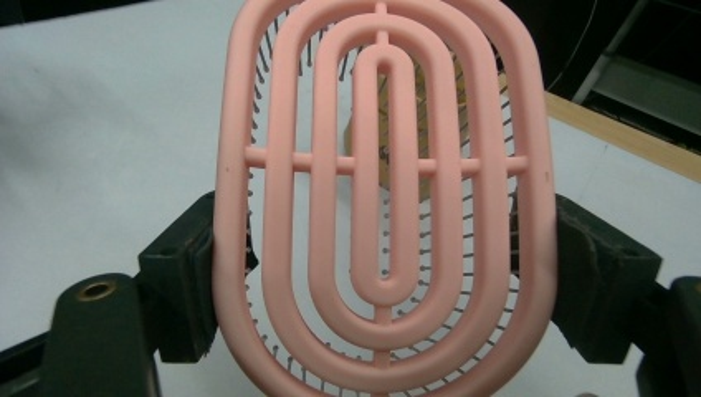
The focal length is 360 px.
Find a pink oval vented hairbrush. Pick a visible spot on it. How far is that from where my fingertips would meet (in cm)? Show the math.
Where the fingertips would meet: pixel (378, 219), depth: about 11.2 cm
Pink oval vented hairbrush: pixel (391, 333), depth: about 7.1 cm
Forward = object depth - fingertip depth = 7.1 - 11.2 = -4.1 cm
Right of the fingertips: about -0.1 cm
Down from the fingertips: about 2.0 cm
Straight-line distance = sqrt(forward^2 + right^2 + down^2) = sqrt((-4.1)^2 + (-0.1)^2 + 2.0^2) = 4.6 cm
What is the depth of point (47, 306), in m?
0.172
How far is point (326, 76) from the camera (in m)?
0.079
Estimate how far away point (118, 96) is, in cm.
29.4
